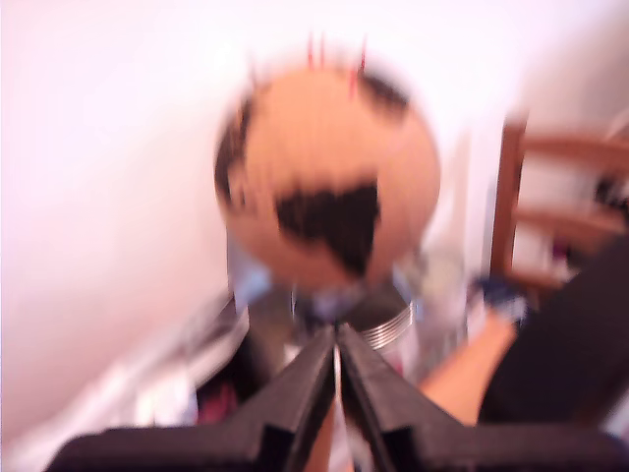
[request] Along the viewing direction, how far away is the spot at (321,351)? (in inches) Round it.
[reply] 4 inches.
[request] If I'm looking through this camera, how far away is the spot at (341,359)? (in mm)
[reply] Roughly 114 millimeters from the viewpoint.
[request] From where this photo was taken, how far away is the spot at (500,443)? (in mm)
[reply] 54 millimeters, roughly.
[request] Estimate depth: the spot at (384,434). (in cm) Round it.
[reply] That's 7 centimeters.
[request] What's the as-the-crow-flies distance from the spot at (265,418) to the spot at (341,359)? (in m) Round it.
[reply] Straight line: 0.04 meters.
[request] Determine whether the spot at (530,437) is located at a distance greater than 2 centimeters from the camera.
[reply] yes
